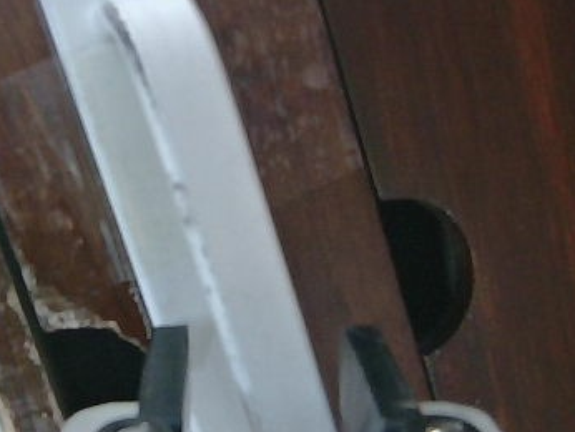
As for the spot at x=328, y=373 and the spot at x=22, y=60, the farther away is the spot at x=328, y=373.
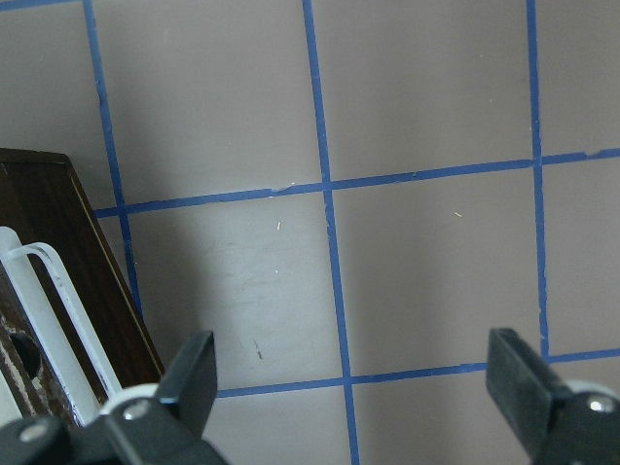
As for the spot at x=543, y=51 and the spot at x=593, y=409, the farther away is the spot at x=543, y=51.
